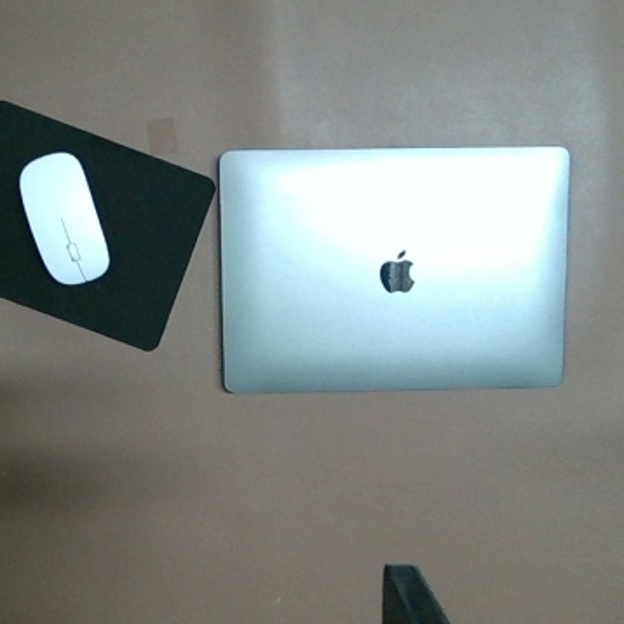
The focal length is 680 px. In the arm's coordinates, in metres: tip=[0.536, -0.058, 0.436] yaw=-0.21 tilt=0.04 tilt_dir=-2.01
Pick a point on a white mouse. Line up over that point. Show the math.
White mouse: pixel (68, 232)
Spot straight below the gripper: (223, 335)
Gap right in the picture ≈ -0.128 m
Gap up in the picture ≈ 0.092 m
Picture right, in the arm's axes = (cos(yaw), sin(yaw)) = (cos(-0.21), sin(-0.21)) = (0.978, -0.208)
Picture up, in the arm's axes = (-sin(yaw), cos(yaw)) = (0.208, 0.978)
Move = gap right × picture right + gap up × picture up = -0.128 × (0.978, -0.208) + 0.092 × (0.208, 0.978) = (-0.106, 0.117) m
Goal = tip + move = (0.536, -0.058) + (-0.106, 0.117) = (0.430, 0.059) m
Distance to move = √((-0.106)² + 0.117²) = 0.158 m
Lined up to begin with (within 0.02 m)? 0.158 ≥ 0.02, so no
